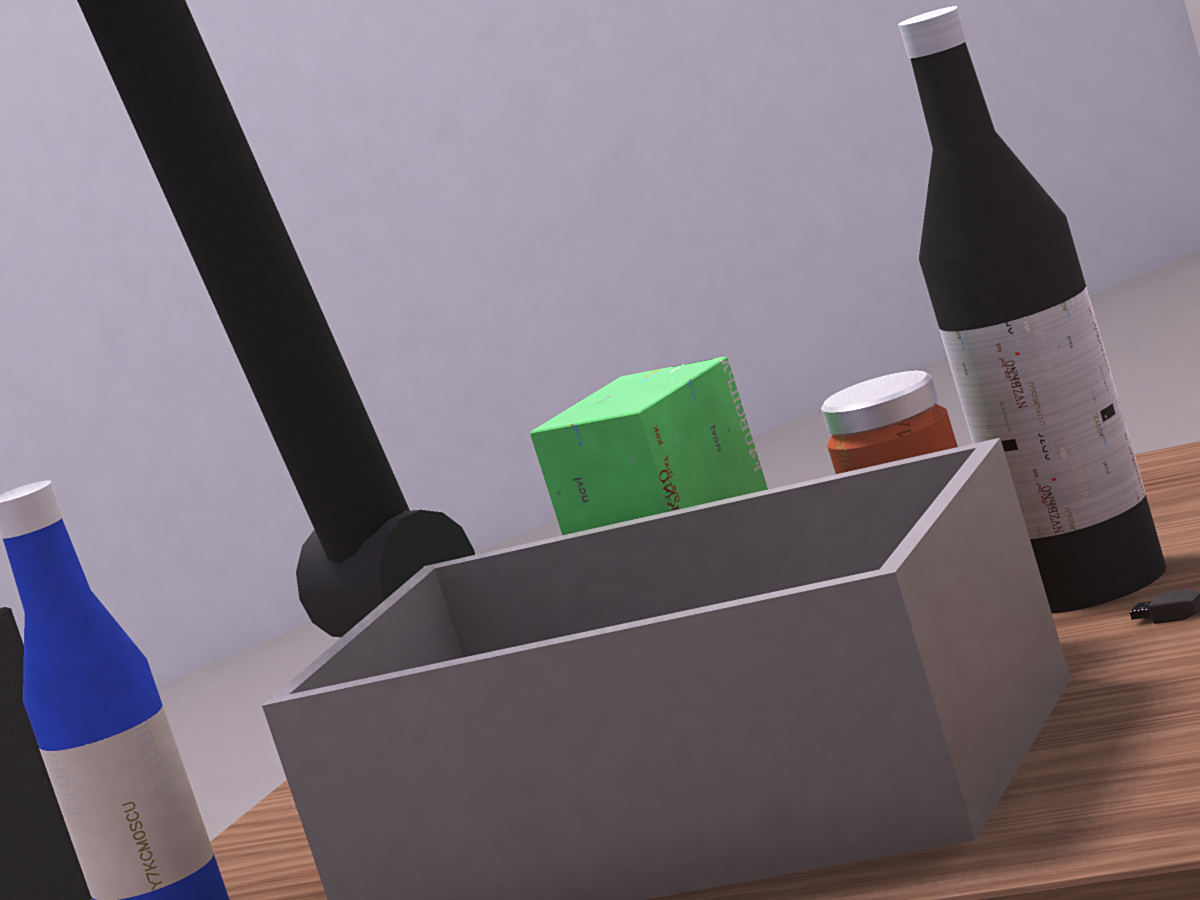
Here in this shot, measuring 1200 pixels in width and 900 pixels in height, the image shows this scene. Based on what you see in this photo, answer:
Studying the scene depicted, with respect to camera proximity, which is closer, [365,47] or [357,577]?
[357,577]

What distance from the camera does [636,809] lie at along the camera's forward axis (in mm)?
1552

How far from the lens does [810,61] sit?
5656mm

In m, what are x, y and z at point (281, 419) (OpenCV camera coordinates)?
(-0.164, -0.016, 1.861)

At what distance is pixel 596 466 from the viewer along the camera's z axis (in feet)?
5.756

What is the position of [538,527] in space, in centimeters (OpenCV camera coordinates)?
(-9.3, 11.7, 546.8)

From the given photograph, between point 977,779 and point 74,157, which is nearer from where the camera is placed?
point 977,779

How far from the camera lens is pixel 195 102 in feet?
5.950

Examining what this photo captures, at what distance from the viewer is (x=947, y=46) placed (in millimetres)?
1763

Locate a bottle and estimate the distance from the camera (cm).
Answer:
(101, 723), 164.8 cm

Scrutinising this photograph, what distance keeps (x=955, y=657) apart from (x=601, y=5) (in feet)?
13.225

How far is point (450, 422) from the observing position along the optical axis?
5.399 meters

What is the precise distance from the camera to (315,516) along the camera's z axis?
1.880 m

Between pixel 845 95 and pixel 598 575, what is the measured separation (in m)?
4.014

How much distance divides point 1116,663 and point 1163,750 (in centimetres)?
14.7

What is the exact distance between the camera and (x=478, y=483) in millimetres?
5423

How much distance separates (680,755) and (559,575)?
225 mm

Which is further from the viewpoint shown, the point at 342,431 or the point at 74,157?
the point at 74,157
